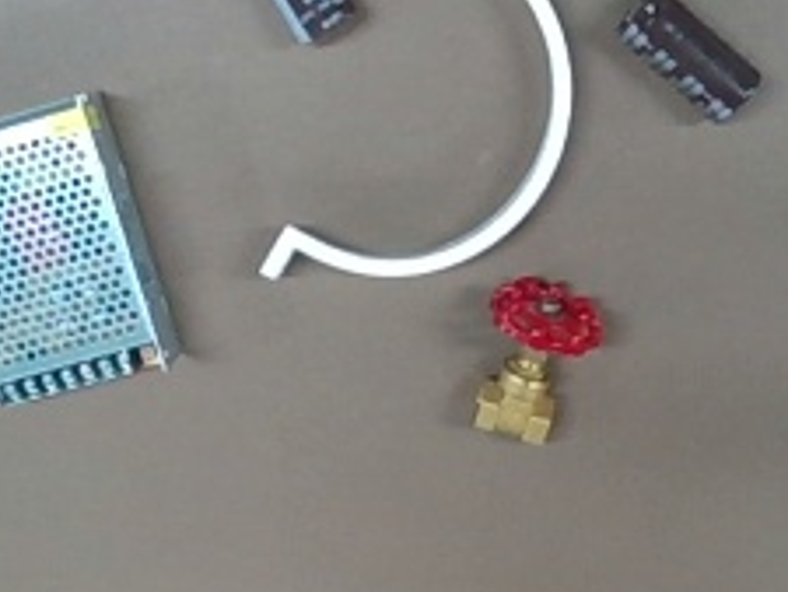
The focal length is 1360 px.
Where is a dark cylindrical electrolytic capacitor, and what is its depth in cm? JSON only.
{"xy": [688, 54], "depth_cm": 58.9}
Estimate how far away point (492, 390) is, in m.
0.632
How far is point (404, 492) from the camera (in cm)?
66.1
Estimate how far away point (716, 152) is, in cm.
61.8
